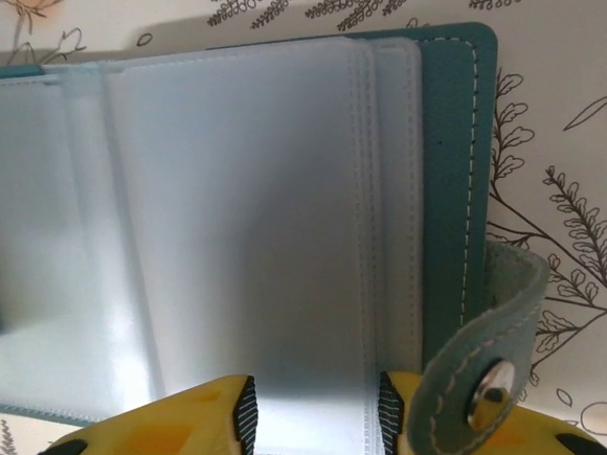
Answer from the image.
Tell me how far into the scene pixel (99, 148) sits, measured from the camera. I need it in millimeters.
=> 95 millimeters
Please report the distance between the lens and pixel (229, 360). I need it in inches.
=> 3.9 inches
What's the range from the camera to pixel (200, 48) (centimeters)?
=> 9.3 centimeters
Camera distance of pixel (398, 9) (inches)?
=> 3.2 inches
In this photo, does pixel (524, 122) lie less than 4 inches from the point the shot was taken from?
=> Yes
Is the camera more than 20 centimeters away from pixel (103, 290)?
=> No
